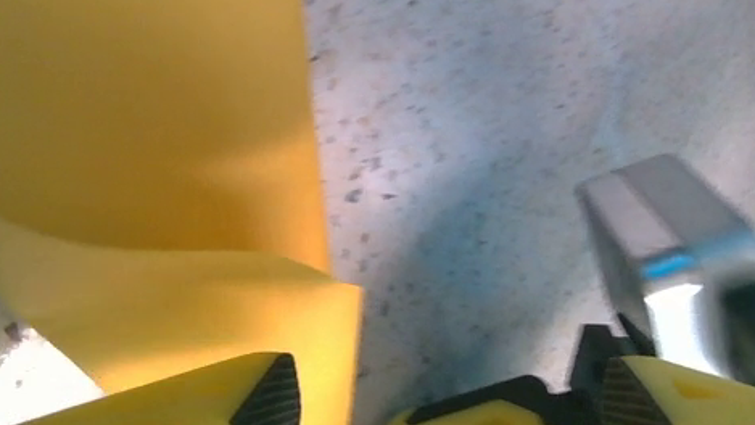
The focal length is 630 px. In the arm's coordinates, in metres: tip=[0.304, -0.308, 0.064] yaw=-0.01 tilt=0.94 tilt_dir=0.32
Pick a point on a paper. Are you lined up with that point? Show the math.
Paper: at (121, 58)
Spot straight below the gripper: (256, 296)
Offset right in the picture ≈ -0.018 m
Offset up in the picture ≈ 0.047 m
Picture right, in the arm's axes = (cos(yaw), sin(yaw)) = (cos(-0.01), sin(-0.01)) = (1.000, -0.010)
Picture up, in the arm's axes = (-sin(yaw), cos(yaw)) = (0.010, 1.000)
Move = offset right × picture right + offset up × picture up = -0.018 × (1.000, -0.010) + 0.047 × (0.010, 1.000) = (-0.018, 0.047) m
New position = tip + move = (0.304, -0.308) + (-0.018, 0.047) = (0.286, -0.261) m
Length of the move = √((-0.018)² + 0.047²) = 0.050 m
Lined up (within 0.02 m)? 0.050 ≥ 0.02, so no
